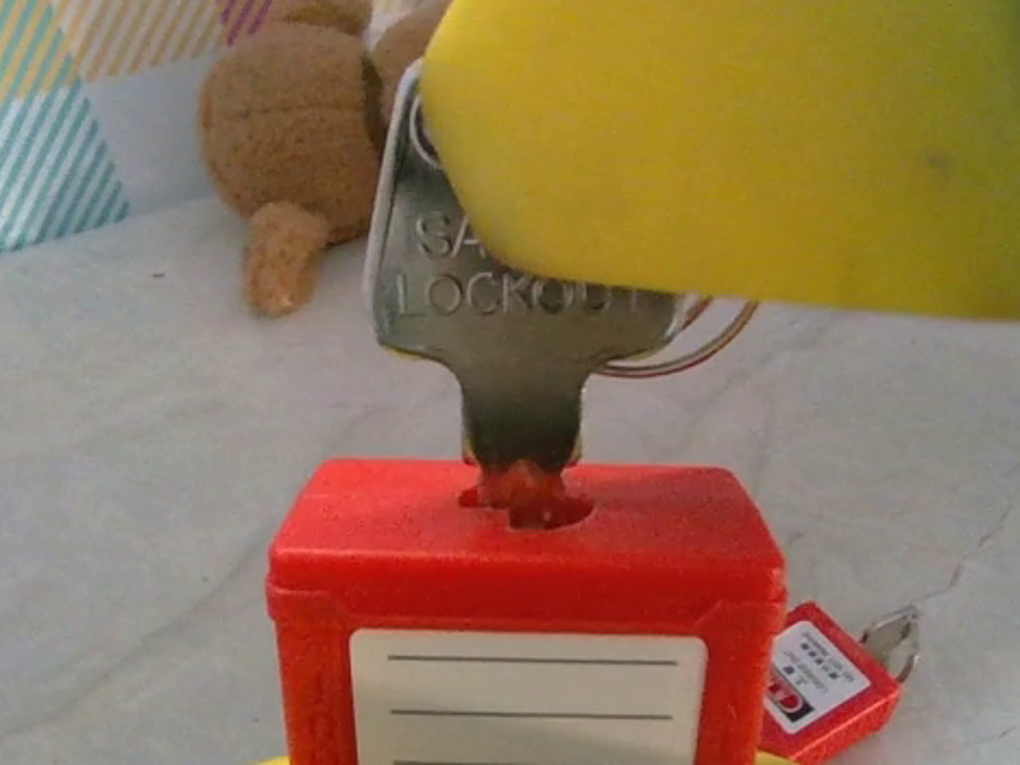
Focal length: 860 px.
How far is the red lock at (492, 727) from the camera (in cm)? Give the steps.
Physical span: about 3.6 cm
Opposite edges: (289, 723), (758, 734)
Span in pixels = sqrt((758 - 289)^2 + (734 - 723)^2) = 469 px
Distance = focal length * physical span / span in pixels = 860 * 3.6 / 469 = 6.6 cm
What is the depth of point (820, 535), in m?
0.312
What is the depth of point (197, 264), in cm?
48.3
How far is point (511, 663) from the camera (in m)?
0.063
